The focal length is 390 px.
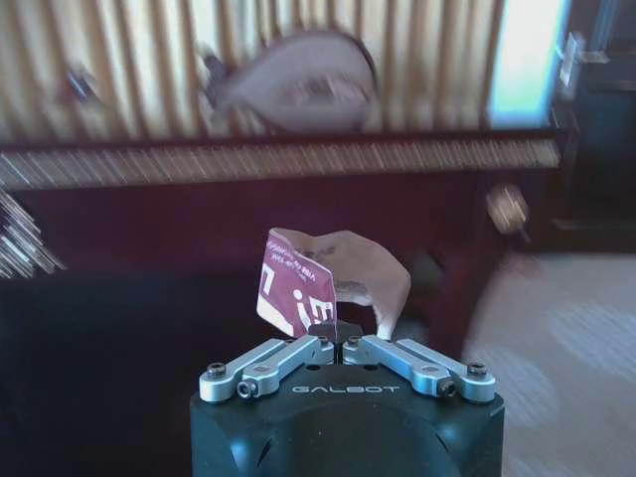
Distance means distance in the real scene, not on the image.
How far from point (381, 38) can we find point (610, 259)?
1789mm

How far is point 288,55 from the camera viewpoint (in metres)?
1.791

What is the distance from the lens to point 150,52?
7.186 ft

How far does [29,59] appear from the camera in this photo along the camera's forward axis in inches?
84.20

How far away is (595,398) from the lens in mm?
1119

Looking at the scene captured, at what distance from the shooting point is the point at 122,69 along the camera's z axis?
2.213m

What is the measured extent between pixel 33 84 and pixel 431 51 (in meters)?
2.379

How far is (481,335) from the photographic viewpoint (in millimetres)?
1396

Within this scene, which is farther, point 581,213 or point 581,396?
point 581,213

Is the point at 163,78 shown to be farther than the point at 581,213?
Yes

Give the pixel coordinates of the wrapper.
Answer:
(322,287)

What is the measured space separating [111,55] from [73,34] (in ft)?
0.683

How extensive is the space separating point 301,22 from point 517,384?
215.5 centimetres

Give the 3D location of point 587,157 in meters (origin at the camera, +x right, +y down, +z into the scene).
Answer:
(1.265, -0.388, 1.783)

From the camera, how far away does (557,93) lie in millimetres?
1702

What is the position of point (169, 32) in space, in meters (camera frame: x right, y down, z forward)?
(-0.813, -1.178, 2.173)

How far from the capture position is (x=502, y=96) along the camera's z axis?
2.105 m

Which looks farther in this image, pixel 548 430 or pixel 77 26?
pixel 77 26
